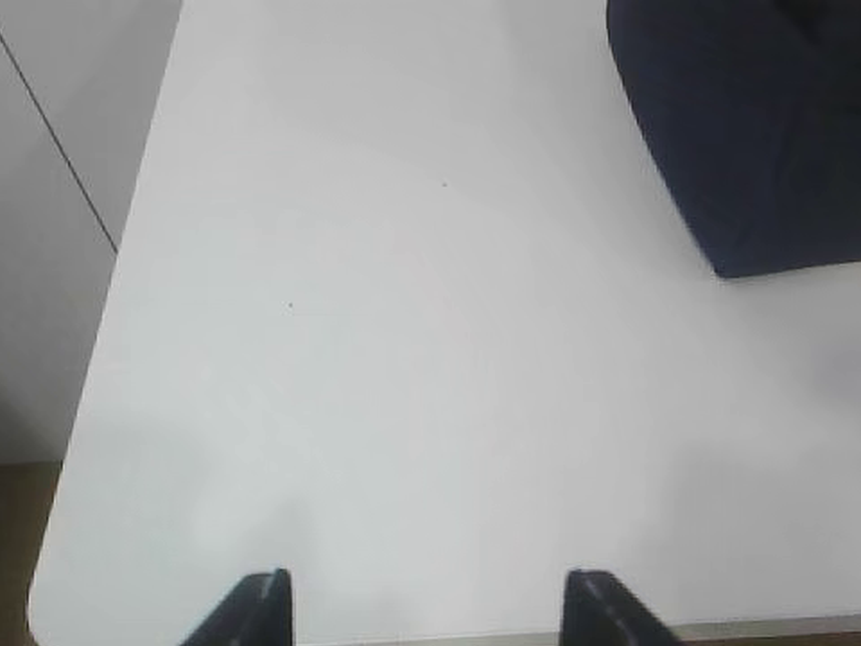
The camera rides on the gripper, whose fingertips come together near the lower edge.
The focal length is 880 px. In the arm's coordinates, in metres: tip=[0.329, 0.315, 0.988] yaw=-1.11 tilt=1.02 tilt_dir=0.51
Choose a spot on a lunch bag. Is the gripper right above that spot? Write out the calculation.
Lunch bag: pixel (813, 128)
Going straight down, the gripper lands: below the image
Offset right in the image ≈ 0.134 m
Offset up in the image ≈ 0.224 m
Image right, in the arm's axes = (cos(yaw), sin(yaw)) = (cos(-1.11), sin(-1.11)) = (0.445, -0.896)
Image up, in the arm's axes = (-sin(yaw), cos(yaw)) = (0.896, 0.445)
Move = offset right × image right + offset up × image up = 0.134 × (0.445, -0.896) + 0.224 × (0.896, 0.445) = (0.260, -0.020) m
New position = tip + move = (0.329, 0.315) + (0.260, -0.020) = (0.589, 0.295) m
Length of the move = √(0.260² + (-0.020)²) = 0.261 m
Lined up (within 0.02 m)? 0.261 ≥ 0.02, so no
